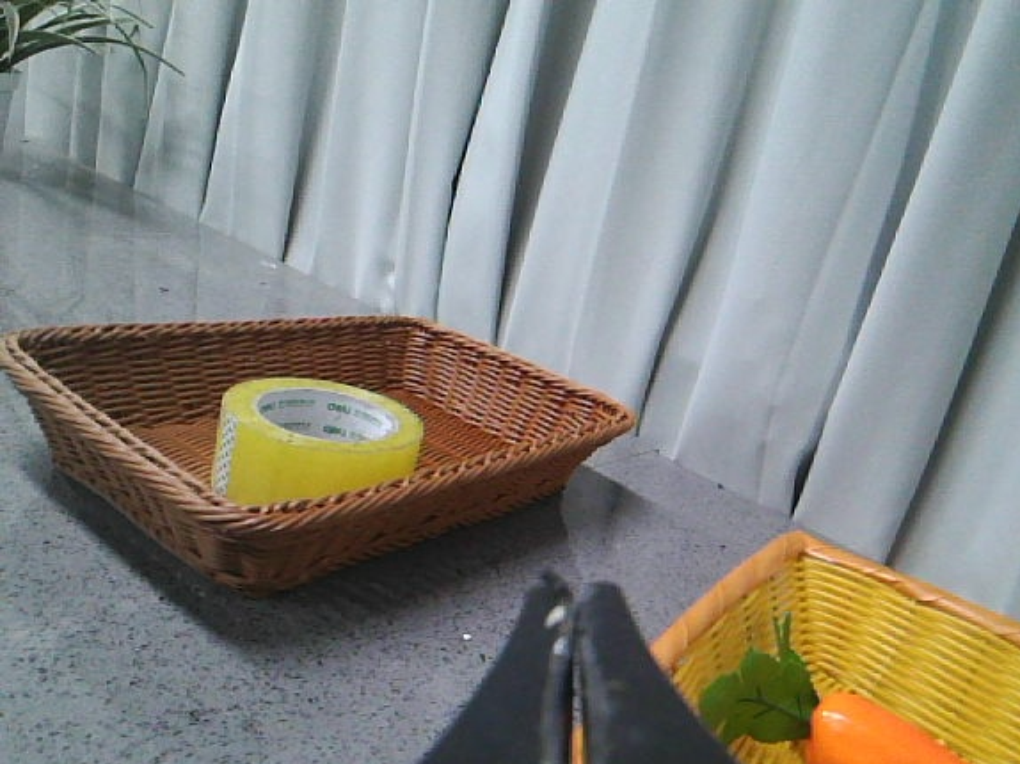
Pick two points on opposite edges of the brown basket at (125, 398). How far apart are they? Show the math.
Real size ~ 30.9 cm
Opposite edges: (55, 463), (599, 444)
Size in the image = sqrt((599 - 55)**2 + (463 - 444)**2) = 544 px
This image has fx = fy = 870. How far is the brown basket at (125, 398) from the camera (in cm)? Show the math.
Distance from the camera = focal length * real size / size in the image = 870 * 30.9 / 544 = 49.4 cm
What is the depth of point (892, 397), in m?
0.641
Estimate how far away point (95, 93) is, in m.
1.262
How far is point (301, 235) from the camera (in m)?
1.053
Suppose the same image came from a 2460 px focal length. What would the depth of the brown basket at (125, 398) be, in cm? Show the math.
Distance from the camera = focal length * real size / size in the image = 2460 * 30.9 / 544 = 139.7 cm
